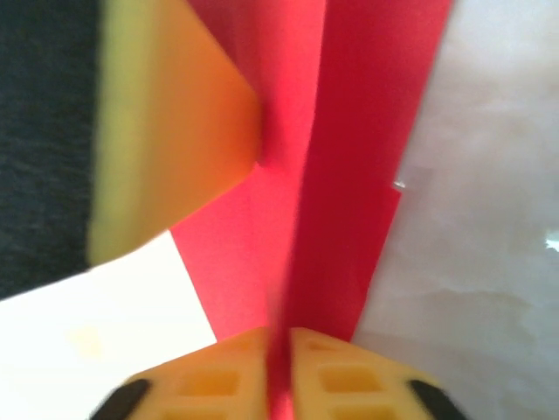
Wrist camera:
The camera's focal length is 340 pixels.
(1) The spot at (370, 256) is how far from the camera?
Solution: About 81 millimeters.
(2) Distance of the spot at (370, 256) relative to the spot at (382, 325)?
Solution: About 17 millimeters.
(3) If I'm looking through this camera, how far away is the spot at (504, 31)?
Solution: About 67 millimeters.
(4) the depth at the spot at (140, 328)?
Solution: About 121 millimeters.
